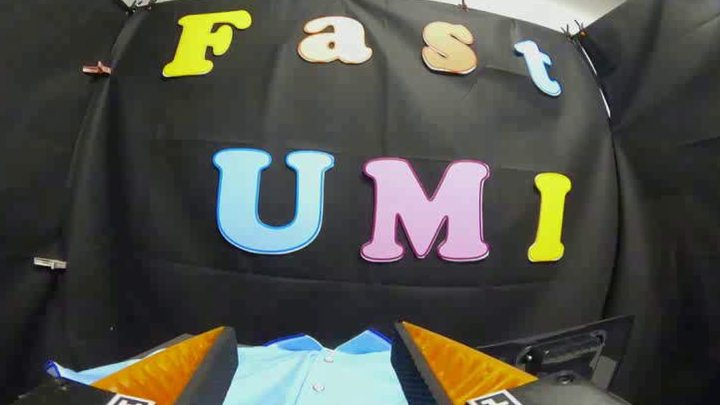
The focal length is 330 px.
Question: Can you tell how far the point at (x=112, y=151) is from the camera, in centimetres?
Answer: Roughly 80 centimetres from the viewpoint.

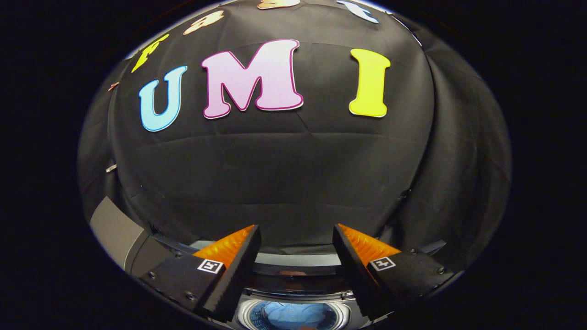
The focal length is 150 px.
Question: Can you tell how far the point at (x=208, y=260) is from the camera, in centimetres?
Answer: Roughly 7 centimetres from the viewpoint.

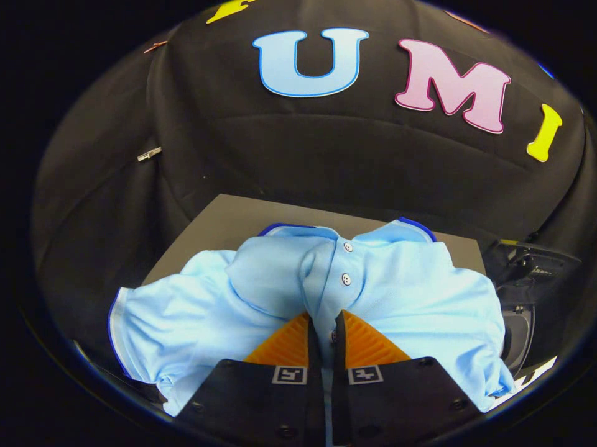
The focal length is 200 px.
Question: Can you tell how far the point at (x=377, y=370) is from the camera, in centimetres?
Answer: Roughly 5 centimetres from the viewpoint.

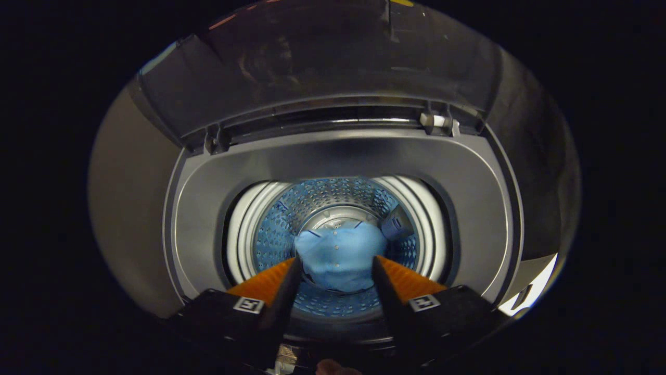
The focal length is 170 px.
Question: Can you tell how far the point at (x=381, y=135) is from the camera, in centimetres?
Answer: Roughly 9 centimetres from the viewpoint.

